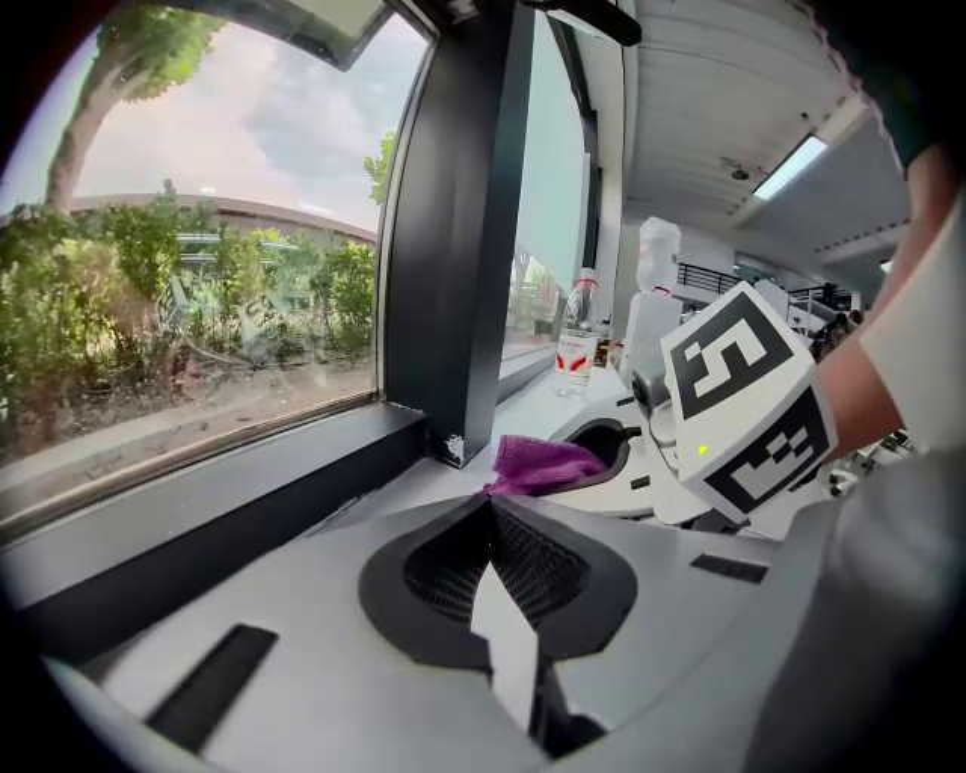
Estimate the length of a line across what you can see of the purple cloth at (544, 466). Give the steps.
Physical span ≈ 3.5 cm
Edge pixels: (544, 441), (544, 491)
Span in the image = 491 − 441 = 50 px
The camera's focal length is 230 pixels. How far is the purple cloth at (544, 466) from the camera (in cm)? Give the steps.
Depth = focal length × physical span ÷ span in the image = 230 × 3.5 ÷ 50 = 16.1 cm
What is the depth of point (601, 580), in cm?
4.3
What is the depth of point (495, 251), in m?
0.195
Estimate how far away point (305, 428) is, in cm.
17.4
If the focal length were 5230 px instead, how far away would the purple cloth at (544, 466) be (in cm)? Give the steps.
Depth = focal length × physical span ÷ span in the image = 5230 × 3.5 ÷ 50 = 366.1 cm
